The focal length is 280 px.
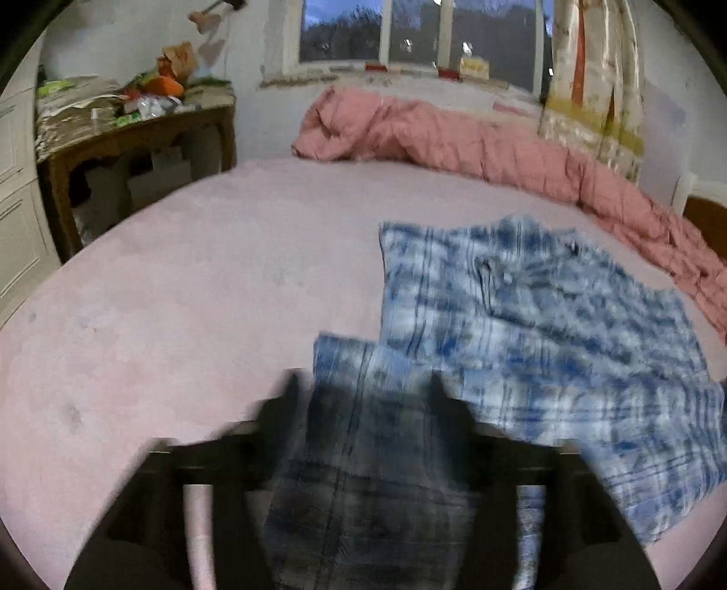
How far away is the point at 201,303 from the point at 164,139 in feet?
3.322

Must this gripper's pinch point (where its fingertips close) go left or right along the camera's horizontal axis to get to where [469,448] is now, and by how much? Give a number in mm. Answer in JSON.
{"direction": "right", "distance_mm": 32}

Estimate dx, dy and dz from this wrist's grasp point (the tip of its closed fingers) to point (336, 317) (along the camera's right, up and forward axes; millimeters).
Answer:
(-21, 23, 100)

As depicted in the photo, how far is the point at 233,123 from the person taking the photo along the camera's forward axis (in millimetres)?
1058

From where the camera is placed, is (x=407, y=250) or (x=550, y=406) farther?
(x=407, y=250)

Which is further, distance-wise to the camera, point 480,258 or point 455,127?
point 455,127

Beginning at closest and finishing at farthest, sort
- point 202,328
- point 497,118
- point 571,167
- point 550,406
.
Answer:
point 550,406 < point 202,328 < point 571,167 < point 497,118

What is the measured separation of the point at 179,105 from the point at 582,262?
1.433 metres

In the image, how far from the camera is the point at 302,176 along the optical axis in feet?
1.909

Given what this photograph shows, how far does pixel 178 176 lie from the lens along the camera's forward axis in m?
1.066

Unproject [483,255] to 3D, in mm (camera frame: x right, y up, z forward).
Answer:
(148, 58, 318)

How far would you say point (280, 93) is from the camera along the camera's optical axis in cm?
96.4

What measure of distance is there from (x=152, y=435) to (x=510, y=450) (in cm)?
18.4

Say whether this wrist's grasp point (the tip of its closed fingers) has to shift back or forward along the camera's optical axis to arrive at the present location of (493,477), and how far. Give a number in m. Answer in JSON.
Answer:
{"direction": "back", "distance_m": 0.075}

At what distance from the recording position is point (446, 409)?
0.303 feet

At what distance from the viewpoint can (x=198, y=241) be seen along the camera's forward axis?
32.2 centimetres

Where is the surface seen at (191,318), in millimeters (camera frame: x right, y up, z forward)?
(-147, -13, 210)

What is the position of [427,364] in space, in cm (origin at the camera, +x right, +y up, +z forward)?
(4.1, -3.9, 17.0)

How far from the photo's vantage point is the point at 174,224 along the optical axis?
0.365 m

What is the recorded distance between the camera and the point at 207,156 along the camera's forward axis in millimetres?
1101

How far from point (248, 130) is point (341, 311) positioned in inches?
51.91

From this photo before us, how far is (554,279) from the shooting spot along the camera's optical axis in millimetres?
293

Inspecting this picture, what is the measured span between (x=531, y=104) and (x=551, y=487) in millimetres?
1308

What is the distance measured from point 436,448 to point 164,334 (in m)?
0.218

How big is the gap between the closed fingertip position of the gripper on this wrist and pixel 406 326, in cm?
7.5

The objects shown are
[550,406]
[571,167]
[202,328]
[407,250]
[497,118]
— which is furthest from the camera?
[497,118]

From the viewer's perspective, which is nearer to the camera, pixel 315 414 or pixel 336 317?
pixel 315 414
